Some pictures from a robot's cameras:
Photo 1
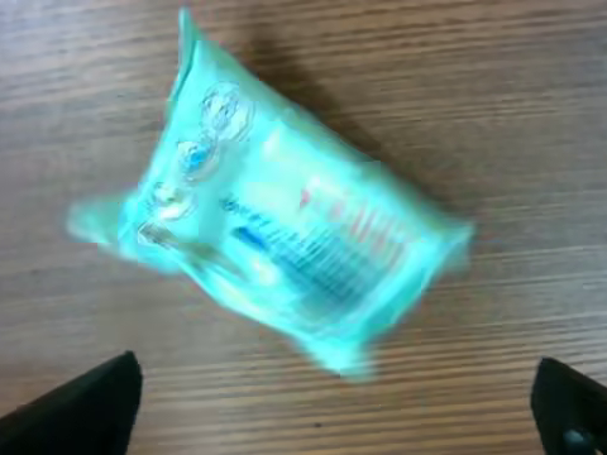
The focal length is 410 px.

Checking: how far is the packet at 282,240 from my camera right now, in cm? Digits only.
13.8

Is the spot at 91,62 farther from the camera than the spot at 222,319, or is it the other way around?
spot at 222,319

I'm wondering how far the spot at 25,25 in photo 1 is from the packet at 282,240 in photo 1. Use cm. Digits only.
11.7

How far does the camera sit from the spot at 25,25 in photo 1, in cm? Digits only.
14.9

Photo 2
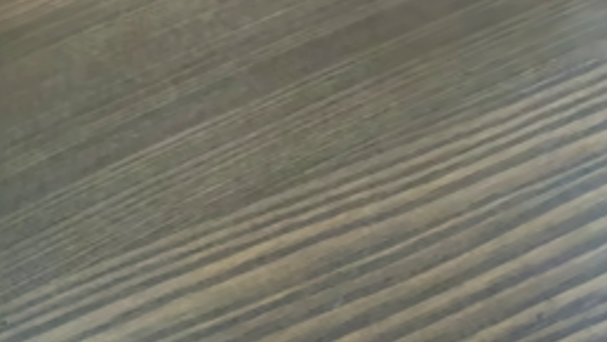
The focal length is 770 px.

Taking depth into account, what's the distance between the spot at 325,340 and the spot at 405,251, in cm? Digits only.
4.0

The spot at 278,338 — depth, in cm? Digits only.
23.9

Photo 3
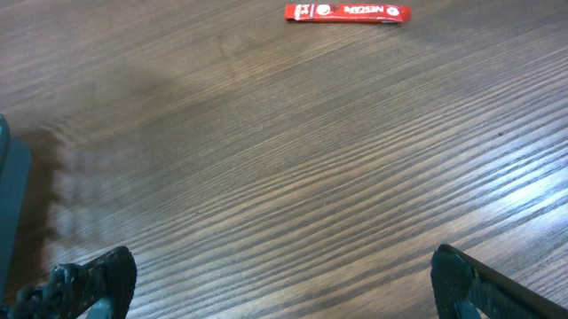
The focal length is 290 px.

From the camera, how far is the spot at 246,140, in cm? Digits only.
28.5

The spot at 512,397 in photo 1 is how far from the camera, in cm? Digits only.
20.0

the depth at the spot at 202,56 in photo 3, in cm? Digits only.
35.7

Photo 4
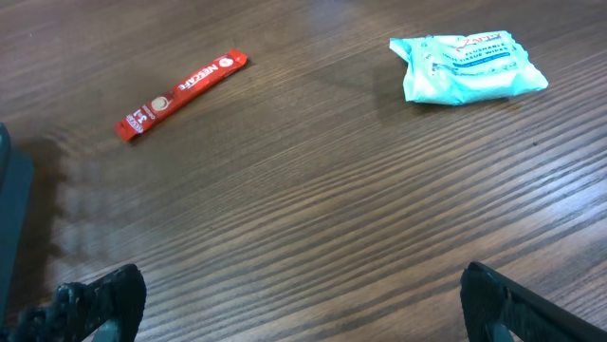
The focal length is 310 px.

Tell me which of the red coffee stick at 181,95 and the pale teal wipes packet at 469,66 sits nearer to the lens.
pale teal wipes packet

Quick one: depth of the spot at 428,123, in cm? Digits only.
27.9

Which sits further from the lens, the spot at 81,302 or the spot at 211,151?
spot at 211,151

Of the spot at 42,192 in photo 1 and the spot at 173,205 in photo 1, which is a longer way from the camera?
spot at 42,192 in photo 1

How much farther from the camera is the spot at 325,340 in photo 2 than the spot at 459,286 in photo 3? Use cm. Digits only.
16.2

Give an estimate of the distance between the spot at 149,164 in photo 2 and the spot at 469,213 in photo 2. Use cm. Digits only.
11.3

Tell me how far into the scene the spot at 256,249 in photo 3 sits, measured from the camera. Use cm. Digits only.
23.1

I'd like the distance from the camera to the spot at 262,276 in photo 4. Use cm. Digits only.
22.8

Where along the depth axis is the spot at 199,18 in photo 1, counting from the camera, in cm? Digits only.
14.3

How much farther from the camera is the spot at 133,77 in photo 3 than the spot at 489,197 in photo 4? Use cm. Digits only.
11.5

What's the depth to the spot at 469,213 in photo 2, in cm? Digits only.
25.9

